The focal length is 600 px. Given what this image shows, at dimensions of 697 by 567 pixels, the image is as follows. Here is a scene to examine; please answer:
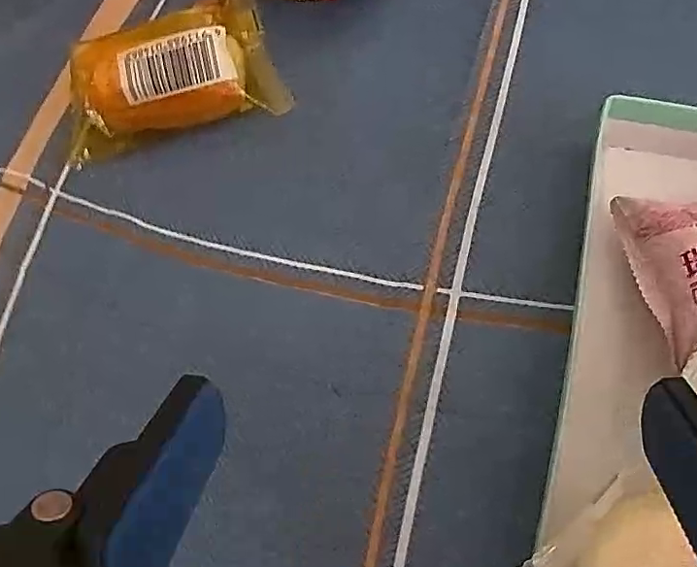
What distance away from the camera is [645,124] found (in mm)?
201

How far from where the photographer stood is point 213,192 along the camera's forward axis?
251 mm

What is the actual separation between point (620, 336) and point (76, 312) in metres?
0.222

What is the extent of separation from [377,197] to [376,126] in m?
0.034

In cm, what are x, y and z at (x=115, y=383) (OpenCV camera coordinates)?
(-9.6, 4.2, 23.0)

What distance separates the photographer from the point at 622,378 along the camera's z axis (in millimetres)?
189

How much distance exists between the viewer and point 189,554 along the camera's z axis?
0.659 ft

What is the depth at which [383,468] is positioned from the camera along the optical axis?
0.200 metres

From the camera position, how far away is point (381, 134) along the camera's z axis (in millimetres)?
244

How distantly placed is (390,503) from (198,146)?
172mm

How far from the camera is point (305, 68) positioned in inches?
10.39

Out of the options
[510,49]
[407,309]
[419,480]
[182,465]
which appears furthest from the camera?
[510,49]

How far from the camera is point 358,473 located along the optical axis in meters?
0.201

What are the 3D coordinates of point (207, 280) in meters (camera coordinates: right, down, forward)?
(-0.057, -0.001, 0.237)

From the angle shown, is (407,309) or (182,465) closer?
(182,465)

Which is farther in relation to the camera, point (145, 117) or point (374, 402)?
point (145, 117)

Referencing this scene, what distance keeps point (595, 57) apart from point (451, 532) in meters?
0.205

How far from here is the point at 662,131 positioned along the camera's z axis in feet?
0.659

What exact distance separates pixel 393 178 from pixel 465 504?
0.420 feet

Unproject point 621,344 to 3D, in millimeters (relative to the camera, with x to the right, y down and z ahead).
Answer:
(95, 23, 193)

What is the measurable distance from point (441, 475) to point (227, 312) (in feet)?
0.332

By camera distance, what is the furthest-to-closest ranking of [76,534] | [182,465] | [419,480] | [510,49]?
[510,49], [419,480], [182,465], [76,534]

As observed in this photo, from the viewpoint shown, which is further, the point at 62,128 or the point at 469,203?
the point at 62,128
